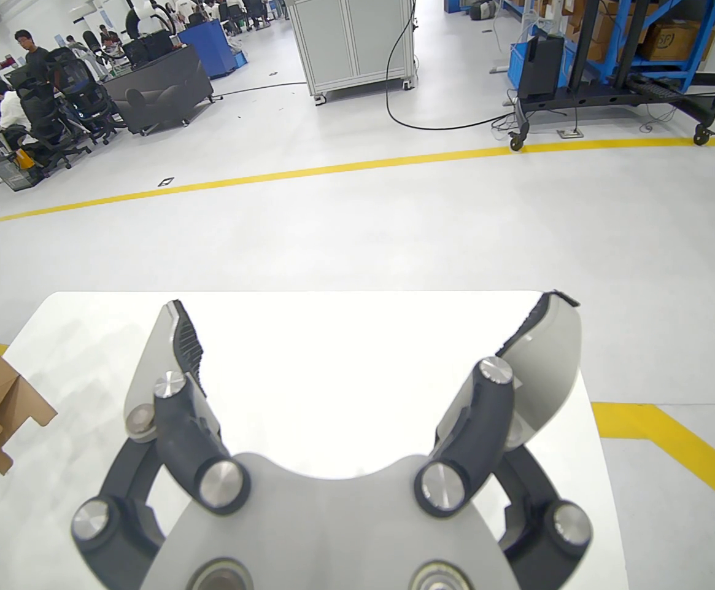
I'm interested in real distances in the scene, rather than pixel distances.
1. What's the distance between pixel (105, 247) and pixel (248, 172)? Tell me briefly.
Straight line: 1.13 metres.
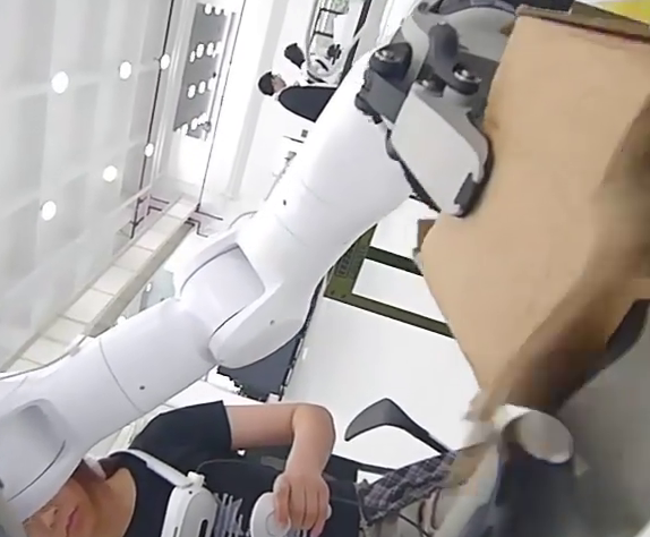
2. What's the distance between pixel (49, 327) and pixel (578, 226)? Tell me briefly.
Straight line: 6.75 metres.
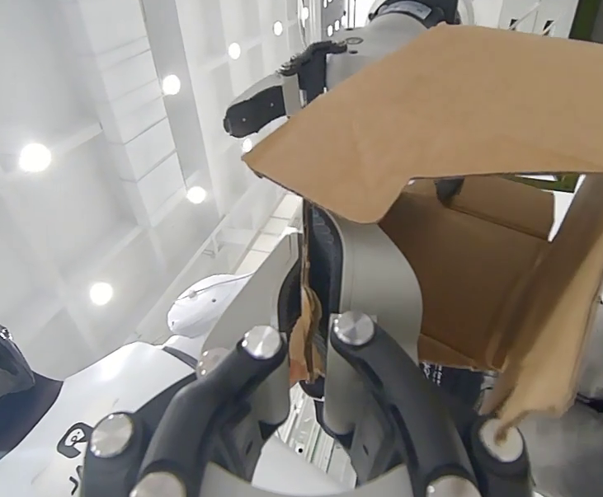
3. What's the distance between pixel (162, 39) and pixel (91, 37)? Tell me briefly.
Straight line: 0.95 metres.
